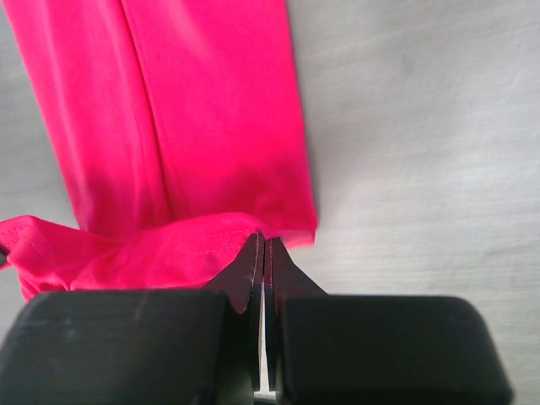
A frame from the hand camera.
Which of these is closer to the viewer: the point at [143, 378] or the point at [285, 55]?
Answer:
the point at [143, 378]
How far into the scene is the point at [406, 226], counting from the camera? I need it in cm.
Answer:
22.1 centimetres
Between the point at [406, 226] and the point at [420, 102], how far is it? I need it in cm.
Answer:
8.0 centimetres
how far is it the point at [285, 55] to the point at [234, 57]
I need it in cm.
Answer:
3.3 centimetres
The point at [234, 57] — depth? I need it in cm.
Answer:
21.0 centimetres
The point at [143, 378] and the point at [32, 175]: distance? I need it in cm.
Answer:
34.9 centimetres
